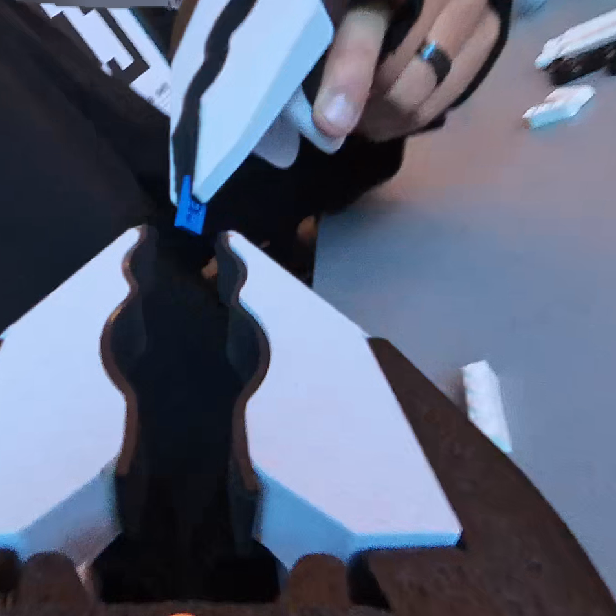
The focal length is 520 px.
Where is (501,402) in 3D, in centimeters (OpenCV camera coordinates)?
(6.1, 3.2, 20.1)

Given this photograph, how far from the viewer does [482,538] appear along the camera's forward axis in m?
0.070

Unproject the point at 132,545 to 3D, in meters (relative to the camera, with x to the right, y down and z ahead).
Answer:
(-0.078, 0.102, 0.215)

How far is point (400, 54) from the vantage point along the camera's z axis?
201 mm

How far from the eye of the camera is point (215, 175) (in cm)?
14.5

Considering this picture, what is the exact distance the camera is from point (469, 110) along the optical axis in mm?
382

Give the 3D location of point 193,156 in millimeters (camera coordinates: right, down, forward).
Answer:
(-36, -45, 148)

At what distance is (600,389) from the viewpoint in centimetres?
18.9

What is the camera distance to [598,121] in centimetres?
29.4

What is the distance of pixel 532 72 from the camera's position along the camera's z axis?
37.3cm

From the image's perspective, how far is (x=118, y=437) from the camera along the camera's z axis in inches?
2.83

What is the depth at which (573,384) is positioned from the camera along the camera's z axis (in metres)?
0.194
